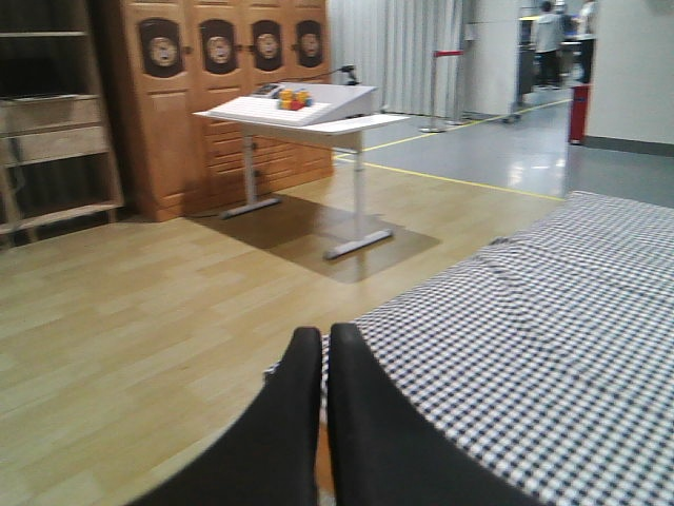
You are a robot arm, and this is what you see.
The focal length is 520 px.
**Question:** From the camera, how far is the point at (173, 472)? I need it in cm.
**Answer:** 136.2 centimetres

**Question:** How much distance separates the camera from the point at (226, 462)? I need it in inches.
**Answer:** 2.7 inches

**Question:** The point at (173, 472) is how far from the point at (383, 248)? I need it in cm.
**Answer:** 167.2 centimetres

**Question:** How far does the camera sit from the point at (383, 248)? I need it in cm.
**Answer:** 278.2 centimetres

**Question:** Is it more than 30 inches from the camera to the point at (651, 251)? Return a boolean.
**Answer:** true

